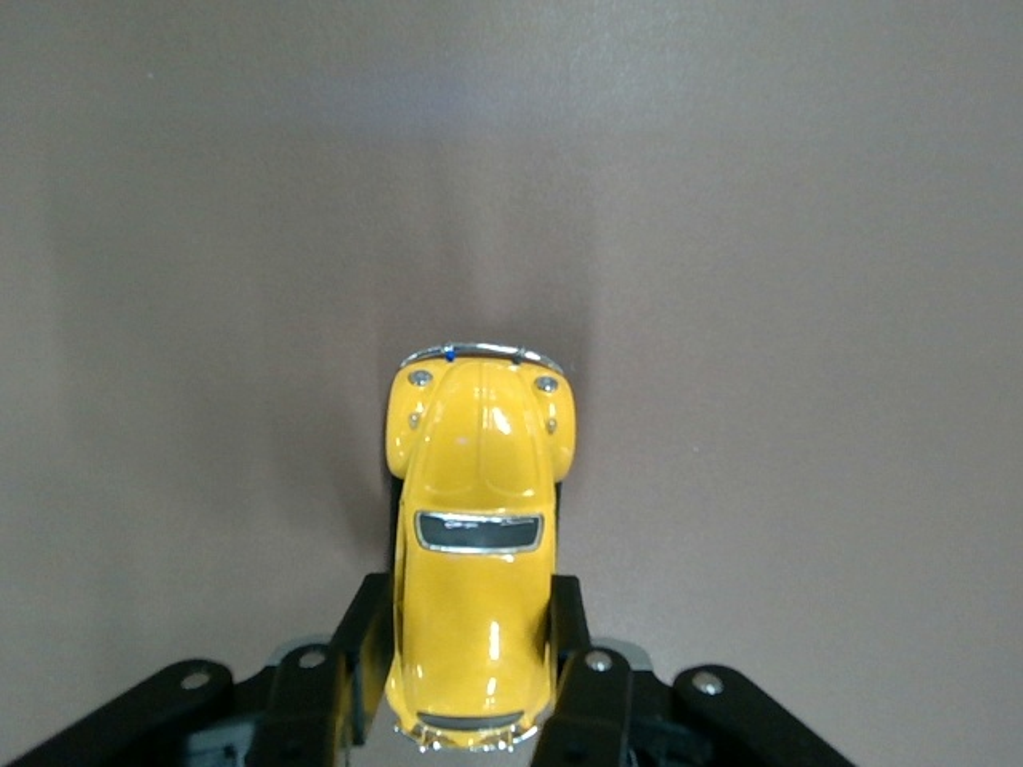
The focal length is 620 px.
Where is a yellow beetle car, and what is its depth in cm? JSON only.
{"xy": [481, 414], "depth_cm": 14.6}
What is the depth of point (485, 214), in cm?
15.8
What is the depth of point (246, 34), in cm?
14.8
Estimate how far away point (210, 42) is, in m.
0.147
